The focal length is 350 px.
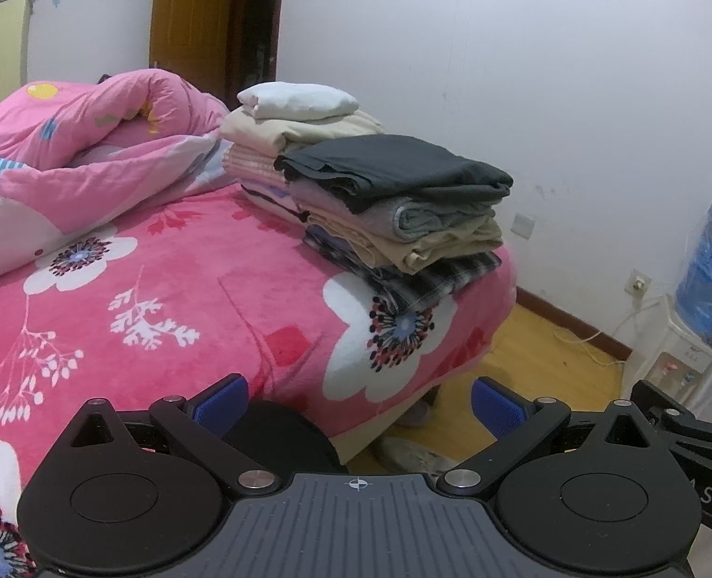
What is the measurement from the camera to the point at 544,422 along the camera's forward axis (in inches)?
3.07

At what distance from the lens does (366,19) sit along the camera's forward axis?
1213 millimetres

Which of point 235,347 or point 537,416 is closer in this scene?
point 537,416

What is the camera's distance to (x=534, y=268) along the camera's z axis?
3.928 ft

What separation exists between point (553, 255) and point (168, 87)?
1.279 m

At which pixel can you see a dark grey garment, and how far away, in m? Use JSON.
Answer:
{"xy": [396, 166], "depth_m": 0.365}

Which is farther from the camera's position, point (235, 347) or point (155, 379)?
point (235, 347)

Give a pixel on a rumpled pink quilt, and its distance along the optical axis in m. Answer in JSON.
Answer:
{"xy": [94, 145], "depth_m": 0.565}

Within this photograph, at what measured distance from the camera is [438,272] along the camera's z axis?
1.473 ft

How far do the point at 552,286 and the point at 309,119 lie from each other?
3.543 ft

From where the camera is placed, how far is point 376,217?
0.353 meters

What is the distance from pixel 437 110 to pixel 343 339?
1179mm

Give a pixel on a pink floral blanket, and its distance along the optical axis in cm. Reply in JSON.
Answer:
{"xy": [173, 308], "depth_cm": 36.9}

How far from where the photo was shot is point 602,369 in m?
0.994

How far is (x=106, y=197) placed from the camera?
1.580 feet

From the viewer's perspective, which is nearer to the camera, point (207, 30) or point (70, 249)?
point (70, 249)

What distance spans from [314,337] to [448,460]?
547mm

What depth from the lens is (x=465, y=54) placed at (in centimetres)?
103.0

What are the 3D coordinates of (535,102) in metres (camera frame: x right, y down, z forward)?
(0.608, -0.640, 0.949)

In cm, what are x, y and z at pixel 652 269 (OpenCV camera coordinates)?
(99.6, -7.3, 85.6)
